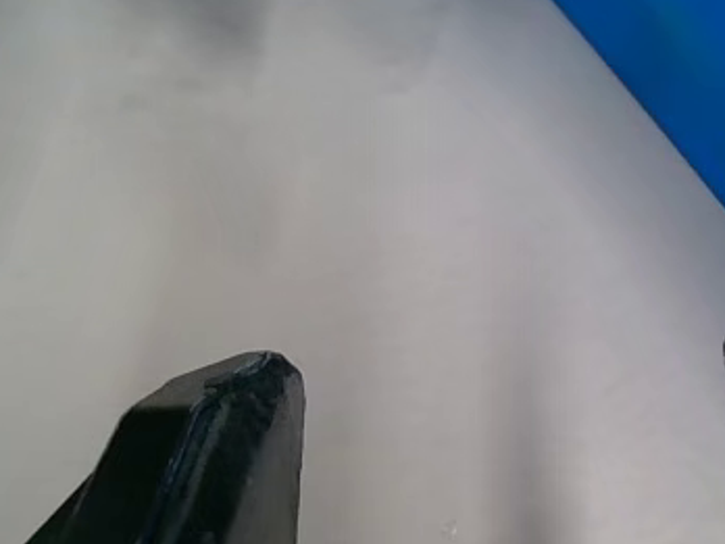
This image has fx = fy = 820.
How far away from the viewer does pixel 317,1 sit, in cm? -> 28.7
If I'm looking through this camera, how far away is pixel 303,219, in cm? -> 23.6
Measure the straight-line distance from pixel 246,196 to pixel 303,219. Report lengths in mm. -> 18
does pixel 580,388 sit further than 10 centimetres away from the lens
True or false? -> True.
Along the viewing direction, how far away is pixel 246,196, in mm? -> 242
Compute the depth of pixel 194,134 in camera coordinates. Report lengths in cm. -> 25.6
